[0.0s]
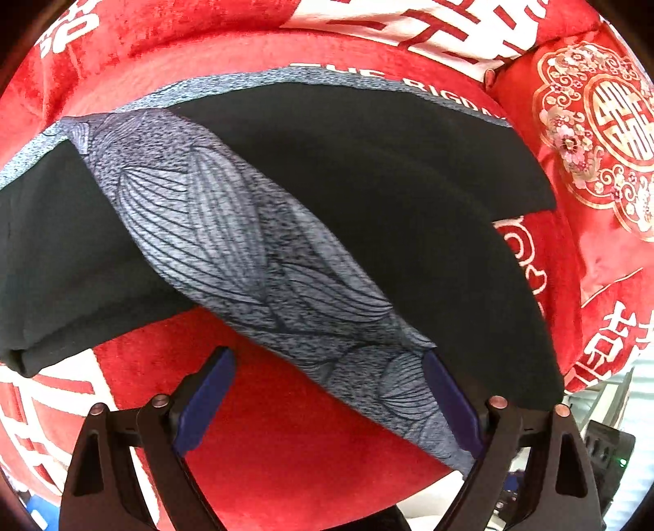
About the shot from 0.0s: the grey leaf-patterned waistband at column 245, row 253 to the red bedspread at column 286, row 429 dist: 92 mm
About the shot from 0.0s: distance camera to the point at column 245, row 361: 116 mm
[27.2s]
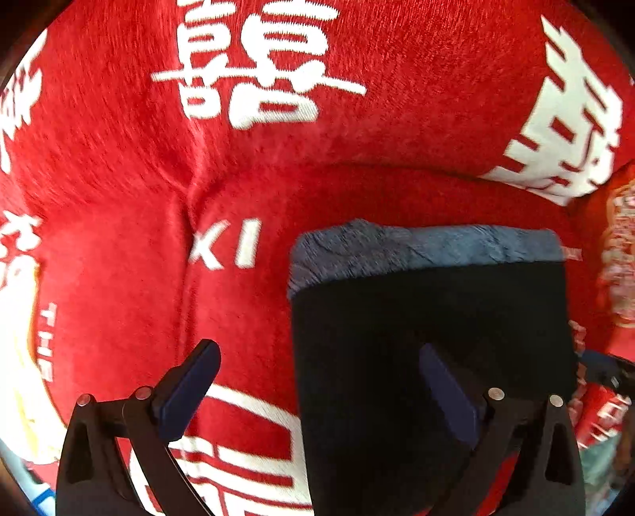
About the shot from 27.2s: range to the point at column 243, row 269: 221 mm
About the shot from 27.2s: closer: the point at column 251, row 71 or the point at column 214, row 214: The point at column 251, row 71
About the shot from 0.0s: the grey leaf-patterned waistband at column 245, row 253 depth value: 89 mm
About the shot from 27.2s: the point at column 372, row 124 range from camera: 176 mm
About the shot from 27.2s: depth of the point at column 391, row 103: 157 mm
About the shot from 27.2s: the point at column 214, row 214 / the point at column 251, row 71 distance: 160 mm
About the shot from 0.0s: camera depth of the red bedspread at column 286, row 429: 114 mm
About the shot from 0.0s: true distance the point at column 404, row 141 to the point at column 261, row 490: 252 mm
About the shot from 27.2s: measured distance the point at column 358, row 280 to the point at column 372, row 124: 132 mm
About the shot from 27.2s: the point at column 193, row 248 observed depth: 243 mm
